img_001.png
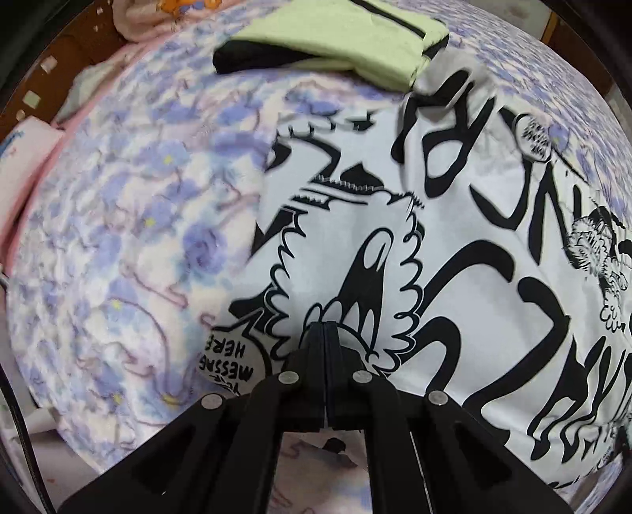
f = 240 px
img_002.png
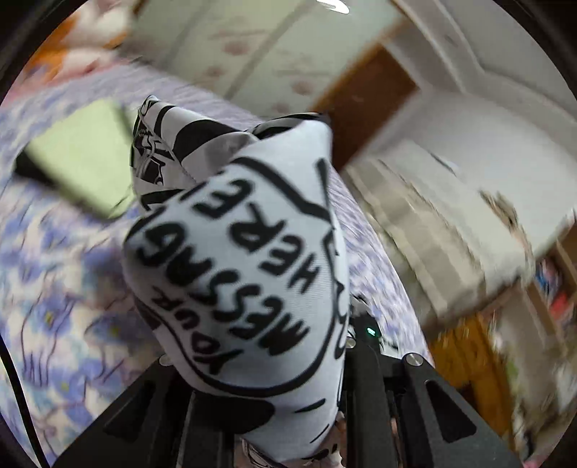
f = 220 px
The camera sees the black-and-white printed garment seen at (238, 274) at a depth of 4.5 cm.
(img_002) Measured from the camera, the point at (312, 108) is 185.3 cm away.
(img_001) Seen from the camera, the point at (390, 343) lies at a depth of 11.6 cm.
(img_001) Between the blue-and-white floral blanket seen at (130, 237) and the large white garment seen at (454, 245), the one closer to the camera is the large white garment.
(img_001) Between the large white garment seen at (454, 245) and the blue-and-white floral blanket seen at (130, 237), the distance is 25.4 cm.
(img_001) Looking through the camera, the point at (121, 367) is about 13.5 cm away.
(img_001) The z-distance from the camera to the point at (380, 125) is 16.6 cm.
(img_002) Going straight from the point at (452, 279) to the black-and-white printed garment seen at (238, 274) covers 129.7 cm.
